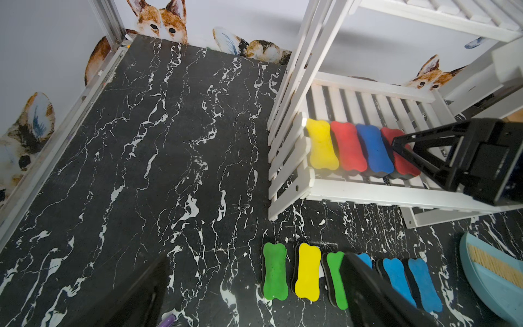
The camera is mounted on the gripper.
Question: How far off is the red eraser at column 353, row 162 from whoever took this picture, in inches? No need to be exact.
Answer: 9 in

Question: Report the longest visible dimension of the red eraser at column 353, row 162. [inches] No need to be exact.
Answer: 3 in

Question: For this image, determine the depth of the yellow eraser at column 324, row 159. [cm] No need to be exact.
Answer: 22 cm

